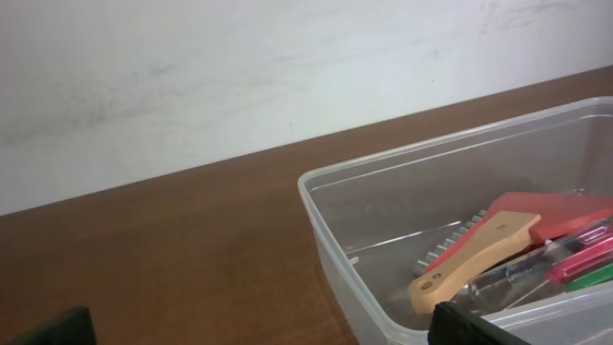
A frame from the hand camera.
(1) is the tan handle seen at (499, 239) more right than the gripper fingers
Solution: yes
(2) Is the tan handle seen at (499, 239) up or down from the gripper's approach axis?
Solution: down
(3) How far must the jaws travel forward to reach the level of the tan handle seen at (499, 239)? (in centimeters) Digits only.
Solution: 17.1
